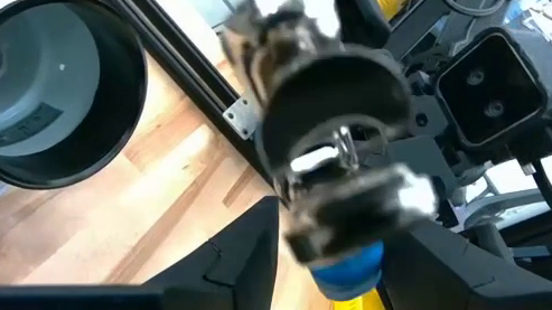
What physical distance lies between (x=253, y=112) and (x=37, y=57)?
33.3cm

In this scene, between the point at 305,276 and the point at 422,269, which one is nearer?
the point at 422,269

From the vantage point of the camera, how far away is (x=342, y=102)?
2.65 inches

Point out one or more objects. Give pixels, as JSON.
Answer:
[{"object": "metal cup", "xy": [340, 185]}]

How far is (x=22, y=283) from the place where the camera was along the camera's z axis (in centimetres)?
28.0

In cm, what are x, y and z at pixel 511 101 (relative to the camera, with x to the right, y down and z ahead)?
(10.9, -2.5, 16.1)

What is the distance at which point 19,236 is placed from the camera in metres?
0.293

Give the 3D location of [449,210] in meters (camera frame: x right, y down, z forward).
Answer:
(0.085, 0.027, 0.173)

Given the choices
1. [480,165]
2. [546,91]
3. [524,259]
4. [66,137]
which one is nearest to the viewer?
[546,91]

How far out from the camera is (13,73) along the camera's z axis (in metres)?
0.263

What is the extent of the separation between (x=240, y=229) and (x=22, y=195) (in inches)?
11.98

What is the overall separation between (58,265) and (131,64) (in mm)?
179

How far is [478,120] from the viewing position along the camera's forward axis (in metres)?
0.175

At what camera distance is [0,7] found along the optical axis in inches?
6.24

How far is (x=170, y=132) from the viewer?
1.510ft

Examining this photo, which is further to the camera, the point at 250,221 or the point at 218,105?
the point at 218,105

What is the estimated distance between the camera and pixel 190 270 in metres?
0.065

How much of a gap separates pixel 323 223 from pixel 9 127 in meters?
0.282
